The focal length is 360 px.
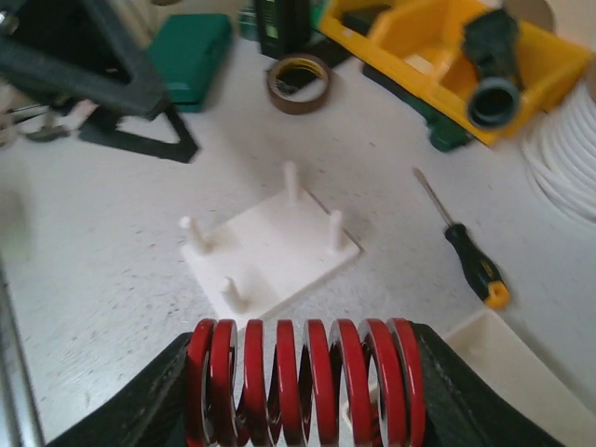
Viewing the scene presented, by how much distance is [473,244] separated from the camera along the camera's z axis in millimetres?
374

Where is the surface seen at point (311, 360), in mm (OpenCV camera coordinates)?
(4, 33, 85)

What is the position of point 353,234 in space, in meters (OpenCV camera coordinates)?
(0.065, 0.014, 0.407)

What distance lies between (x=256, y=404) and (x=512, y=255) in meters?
0.386

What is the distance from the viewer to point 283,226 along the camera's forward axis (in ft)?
1.361

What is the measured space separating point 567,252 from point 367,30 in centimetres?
41.4

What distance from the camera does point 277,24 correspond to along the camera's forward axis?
0.562m

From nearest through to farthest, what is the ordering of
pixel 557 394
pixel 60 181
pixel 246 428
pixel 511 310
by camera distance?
pixel 246 428, pixel 557 394, pixel 511 310, pixel 60 181

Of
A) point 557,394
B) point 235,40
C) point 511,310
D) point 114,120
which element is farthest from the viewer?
point 235,40

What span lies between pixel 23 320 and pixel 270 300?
0.254 meters

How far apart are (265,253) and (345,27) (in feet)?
1.361

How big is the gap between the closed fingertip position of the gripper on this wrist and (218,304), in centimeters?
27.4

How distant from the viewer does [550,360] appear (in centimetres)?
32.2

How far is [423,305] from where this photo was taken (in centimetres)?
35.7

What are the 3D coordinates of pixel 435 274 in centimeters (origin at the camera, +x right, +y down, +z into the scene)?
(14.6, 5.5, 37.6)

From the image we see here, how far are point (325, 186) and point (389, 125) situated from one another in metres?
0.146

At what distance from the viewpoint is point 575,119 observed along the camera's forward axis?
378mm

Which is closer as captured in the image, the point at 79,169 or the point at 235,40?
the point at 79,169

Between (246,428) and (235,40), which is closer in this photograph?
(246,428)

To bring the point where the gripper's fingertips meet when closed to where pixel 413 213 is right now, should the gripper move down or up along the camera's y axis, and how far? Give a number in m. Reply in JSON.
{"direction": "up", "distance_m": 0.042}

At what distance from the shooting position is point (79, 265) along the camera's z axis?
40.0cm

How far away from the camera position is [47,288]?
1.265ft

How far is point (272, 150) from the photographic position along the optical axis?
489 millimetres

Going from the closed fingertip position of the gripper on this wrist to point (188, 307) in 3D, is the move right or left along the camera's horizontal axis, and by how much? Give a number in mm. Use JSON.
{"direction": "left", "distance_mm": 109}

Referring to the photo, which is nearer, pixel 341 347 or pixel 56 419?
pixel 341 347

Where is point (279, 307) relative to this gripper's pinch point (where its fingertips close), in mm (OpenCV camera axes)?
(-16, 52, 264)

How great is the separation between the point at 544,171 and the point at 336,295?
281 millimetres
